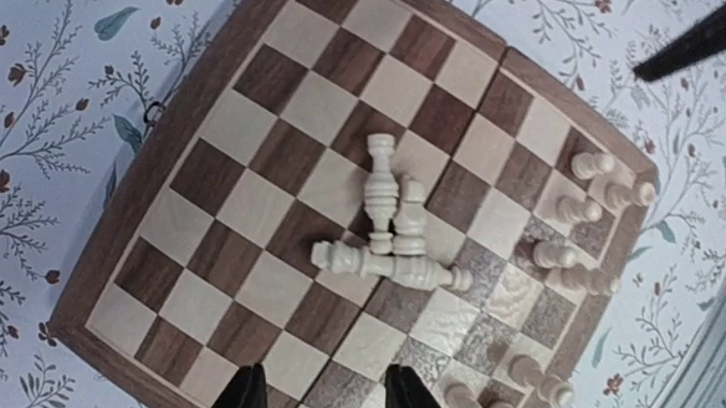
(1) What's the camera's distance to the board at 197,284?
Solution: 205 mm.
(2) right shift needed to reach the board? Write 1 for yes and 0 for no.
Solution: 0
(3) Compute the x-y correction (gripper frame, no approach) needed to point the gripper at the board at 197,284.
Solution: Left 66 mm; down 54 mm.
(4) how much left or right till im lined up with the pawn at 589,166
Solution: Right 151 mm.
